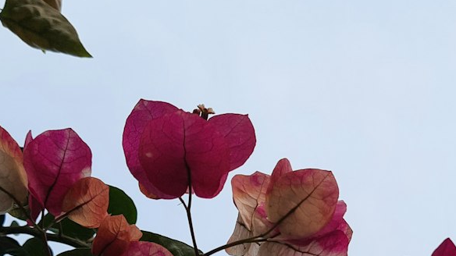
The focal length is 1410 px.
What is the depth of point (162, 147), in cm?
47.1
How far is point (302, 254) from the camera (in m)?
0.467
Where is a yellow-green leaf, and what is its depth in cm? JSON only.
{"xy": [40, 25], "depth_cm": 57.1}
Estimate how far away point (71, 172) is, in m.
0.510
